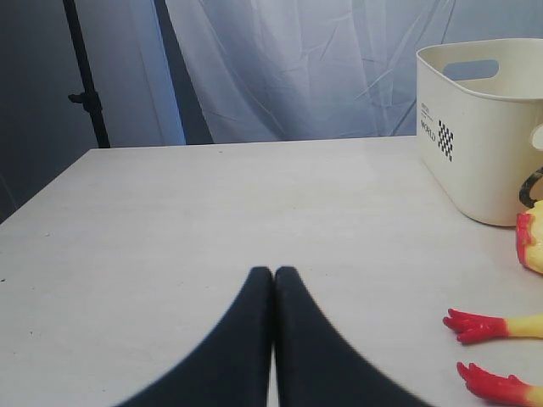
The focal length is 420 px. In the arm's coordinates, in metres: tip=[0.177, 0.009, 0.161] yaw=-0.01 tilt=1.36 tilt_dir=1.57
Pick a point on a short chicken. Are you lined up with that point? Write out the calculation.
Short chicken: at (528, 242)
Spot straight below the gripper: below the image
Gap right in the image ≈ 0.220 m
Gap up in the image ≈ 0.208 m
Image right, in the arm's axes = (cos(yaw), sin(yaw)) = (cos(-0.01), sin(-0.01)) = (1.000, -0.010)
Image up, in the arm's axes = (-sin(yaw), cos(yaw)) = (0.010, 1.000)
Move = gap right × image right + gap up × image up = 0.220 × (1.000, -0.010) + 0.208 × (0.010, 1.000) = (0.222, 0.206) m
New position = tip + move = (0.177, 0.009) + (0.222, 0.206) = (0.399, 0.215) m
Distance to move = √(0.222² + 0.206²) = 0.303 m
Lined up (within 0.02 m)? 0.303 ≥ 0.02, so no
